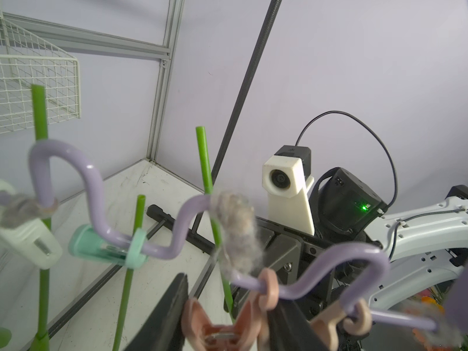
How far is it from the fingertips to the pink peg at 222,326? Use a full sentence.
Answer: Measured at the fingertips, my distance to the pink peg at 222,326 is 1.7 cm.
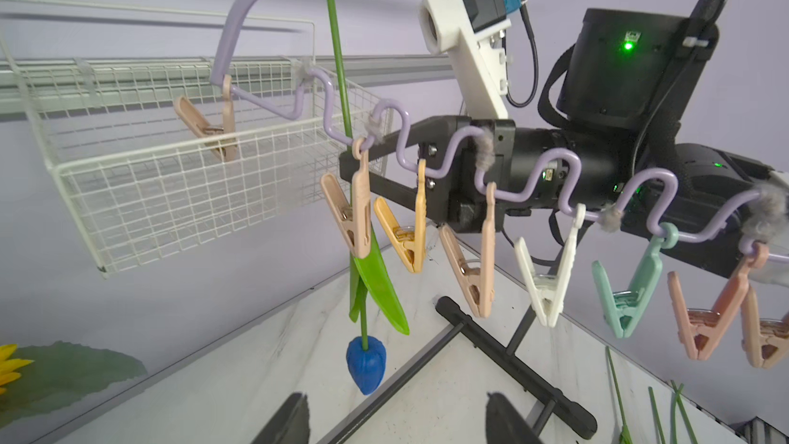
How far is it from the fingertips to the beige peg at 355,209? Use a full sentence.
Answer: Measured at the fingertips, my distance to the beige peg at 355,209 is 13.8 cm.
